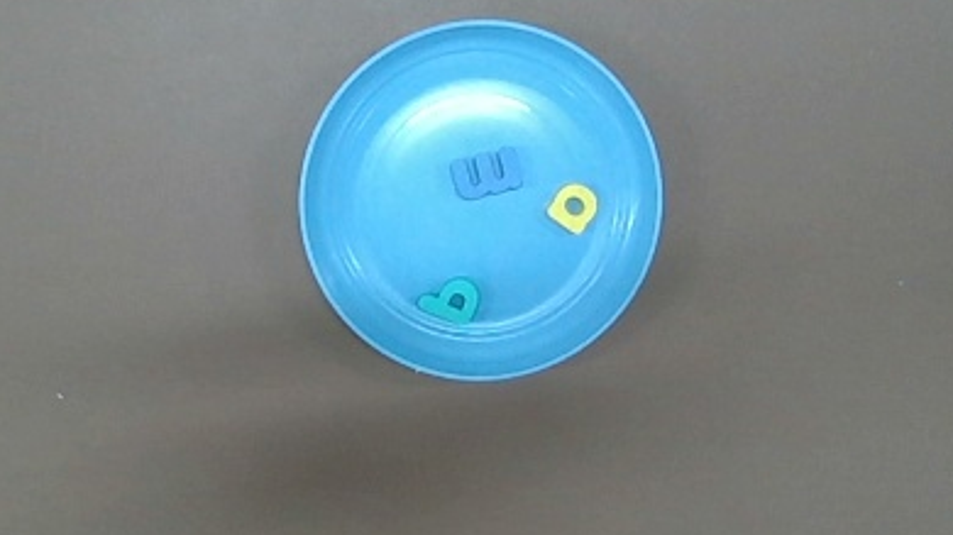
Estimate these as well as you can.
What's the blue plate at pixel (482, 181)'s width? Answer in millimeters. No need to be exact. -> 197 mm
